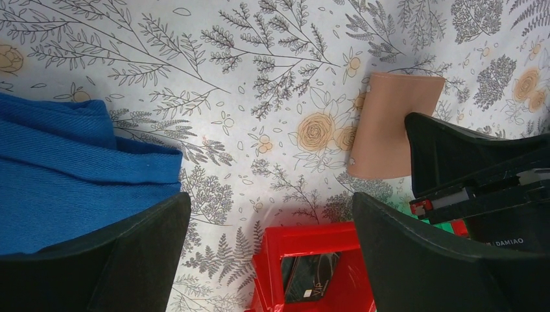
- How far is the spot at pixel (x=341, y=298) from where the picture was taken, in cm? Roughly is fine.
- Its depth is about 33 centimetres.
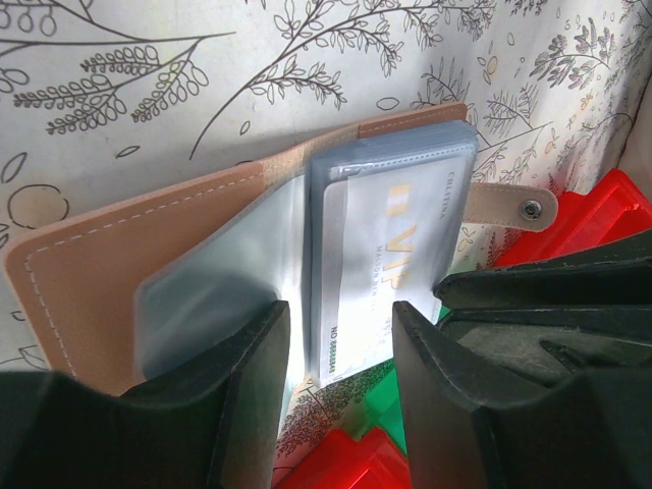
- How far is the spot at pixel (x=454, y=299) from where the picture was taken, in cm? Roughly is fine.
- Its depth is about 17 centimetres.
